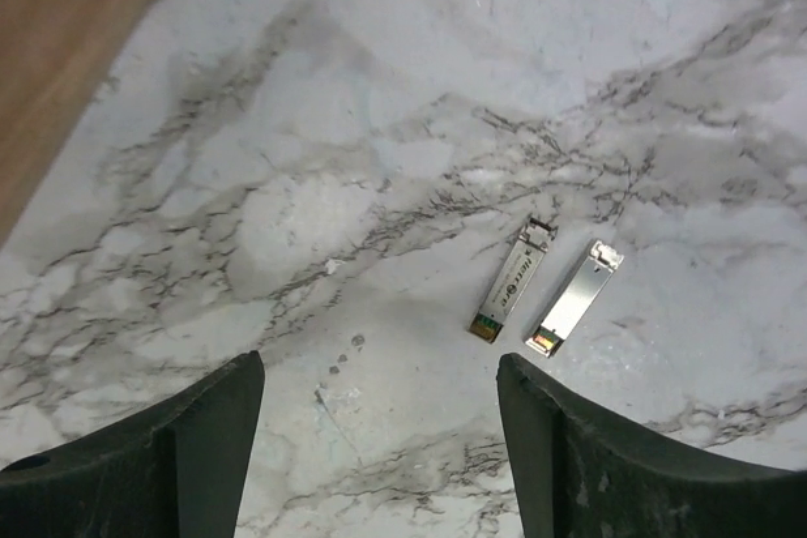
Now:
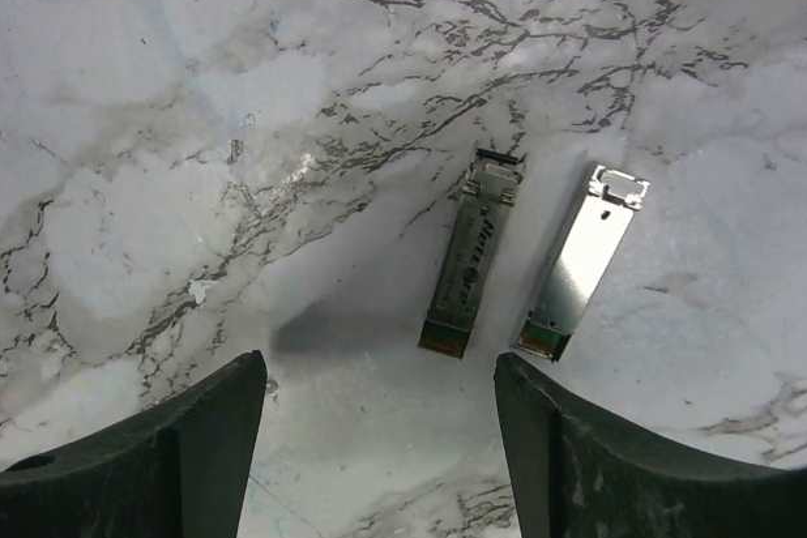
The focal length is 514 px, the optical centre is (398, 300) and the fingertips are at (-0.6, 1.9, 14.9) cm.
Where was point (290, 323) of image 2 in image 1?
[386, 299]
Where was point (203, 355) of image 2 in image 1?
[319, 310]
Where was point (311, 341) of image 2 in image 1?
[396, 314]
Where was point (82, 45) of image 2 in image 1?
[312, 105]
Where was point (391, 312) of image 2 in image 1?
[453, 305]
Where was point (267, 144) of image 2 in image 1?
[405, 185]
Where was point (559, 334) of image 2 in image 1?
[557, 338]
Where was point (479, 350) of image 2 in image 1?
[504, 341]
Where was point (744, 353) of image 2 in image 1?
[667, 377]
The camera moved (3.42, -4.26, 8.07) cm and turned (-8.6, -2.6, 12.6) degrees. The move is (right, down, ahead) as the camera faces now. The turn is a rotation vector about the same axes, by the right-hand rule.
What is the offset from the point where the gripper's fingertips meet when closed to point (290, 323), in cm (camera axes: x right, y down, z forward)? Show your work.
Same point in image 1: (386, 299)
Lens distortion: small
Without the rotation = (386, 299) rotated by (8.6, 2.6, -12.6) degrees = (401, 222)
Shift in x = 401 - 290 = 111 px
Pixels from centre = 401 - 398 = 3 px
Depth = (focal length × move right - pixels from centre × move ahead) / shift = (514 × 3.42 - 3 × 8.07) / 111 = (1757.88 - 24.21) / 111 = 1733.67 / 111 = 15.6 cm
Right of the camera = (x - centre x) × depth / focal length = (290 - 398) × 15.6 / 514 = -3.3 cm
Down from the camera = (y - centre y) × depth / focal length = (323 - 300) × 15.6 / 514 = 0.7 cm
From the fingertips = (right, down, depth) - fingertips = (-3.3, 0.7, 15.6) - (-0.6, 1.9, 14.9) = (-2.7, -1.2, 0.7) cm
Would the fingertips close on that exact spot? maybe
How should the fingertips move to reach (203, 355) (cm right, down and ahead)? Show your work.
Same point in image 1: (319, 310)
Lens distortion: small
Without the rotation = (319, 310) rotated by (8.6, 2.6, -12.6) degrees = (338, 248)
Shift in x = 338 - 203 = 135 px
Pixels from centre = 338 - 398 = -60 px
Depth = (focal length × move right - pixels from centre × move ahead) / shift = (514 × 3.42 - (-60) × 8.07) / 135 = (1757.88 - (-484.2)) / 135 = 2242.08 / 135 = 16.6 cm
Right of the camera = (x - centre x) × depth / focal length = (203 - 398) × 16.6 / 514 = -6.3 cm
Down from the camera = (y - centre y) × depth / focal length = (355 - 300) × 16.6 / 514 = 1.8 cm
From the fingertips = (right, down, depth) - fingertips = (-6.3, 1.8, 16.6) - (-0.6, 1.9, 14.9) = (-5.7, -0.1, 1.7) cm
Would the fingertips close on that exact spot? no
